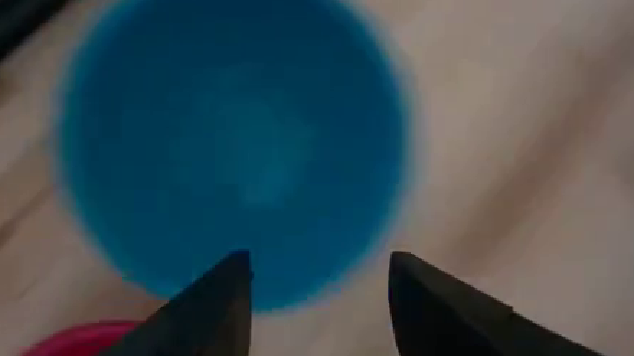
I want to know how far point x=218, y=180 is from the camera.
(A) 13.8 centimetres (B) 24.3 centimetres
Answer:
(B) 24.3 centimetres
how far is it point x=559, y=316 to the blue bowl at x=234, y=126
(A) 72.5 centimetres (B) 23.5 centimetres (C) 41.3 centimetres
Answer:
(B) 23.5 centimetres
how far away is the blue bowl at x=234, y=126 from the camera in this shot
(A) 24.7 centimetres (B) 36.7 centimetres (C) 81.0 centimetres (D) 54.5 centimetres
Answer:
(A) 24.7 centimetres
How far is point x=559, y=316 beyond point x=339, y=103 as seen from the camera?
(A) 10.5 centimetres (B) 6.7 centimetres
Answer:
(B) 6.7 centimetres
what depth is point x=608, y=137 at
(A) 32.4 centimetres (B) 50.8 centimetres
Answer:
(A) 32.4 centimetres
